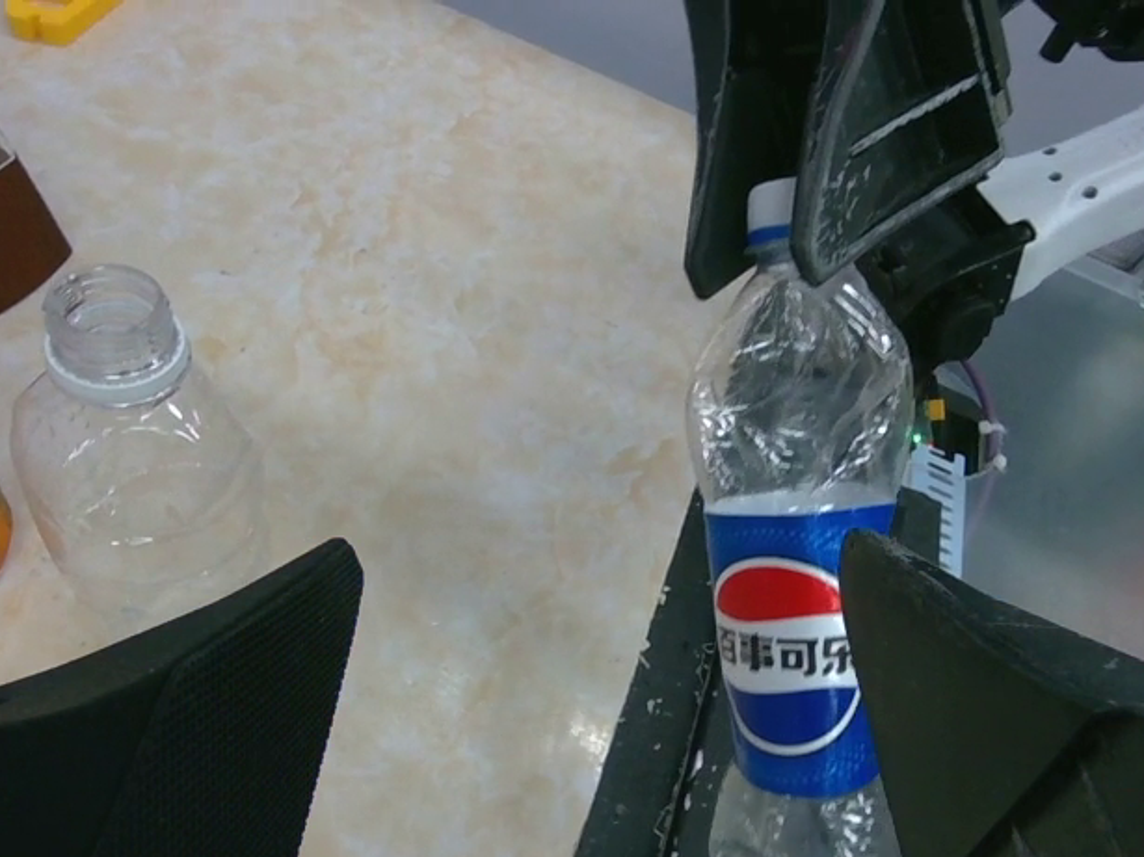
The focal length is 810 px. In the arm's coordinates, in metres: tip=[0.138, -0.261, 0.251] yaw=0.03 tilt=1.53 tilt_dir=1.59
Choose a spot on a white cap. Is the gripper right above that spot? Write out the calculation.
White cap: pixel (771, 199)
Spot straight below the gripper: (470, 835)
Gap right in the picture ≈ 0.046 m
Gap up in the picture ≈ 0.115 m
Picture right, in the arm's axes = (cos(yaw), sin(yaw)) = (cos(0.03), sin(0.03)) = (1.000, 0.030)
Picture up, in the arm's axes = (-sin(yaw), cos(yaw)) = (-0.030, 1.000)
Move = gap right · picture right + gap up · picture up = 0.046 · (1.000, 0.030) + 0.115 · (-0.030, 1.000) = (0.043, 0.116) m
New position = tip + move = (0.138, -0.261) + (0.043, 0.116) = (0.181, -0.145) m
Length of the move = √(0.043² + 0.116²) = 0.124 m
Lined up (within 0.02 m)? 0.124 ≥ 0.02, so no
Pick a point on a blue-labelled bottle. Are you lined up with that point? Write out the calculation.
Blue-labelled bottle: pixel (798, 408)
Spot straight below the gripper: (470, 835)
Gap right in the picture ≈ 0.060 m
Gap up in the picture ≈ 0.065 m
Picture right, in the arm's axes = (cos(yaw), sin(yaw)) = (cos(0.03), sin(0.03)) = (1.000, 0.030)
Picture up, in the arm's axes = (-sin(yaw), cos(yaw)) = (-0.030, 1.000)
Move = gap right · picture right + gap up · picture up = 0.060 · (1.000, 0.030) + 0.065 · (-0.030, 1.000) = (0.058, 0.067) m
New position = tip + move = (0.138, -0.261) + (0.058, 0.067) = (0.196, -0.194) m
Length of the move = √(0.058² + 0.067²) = 0.089 m
Lined up (within 0.02 m)? 0.089 ≥ 0.02, so no
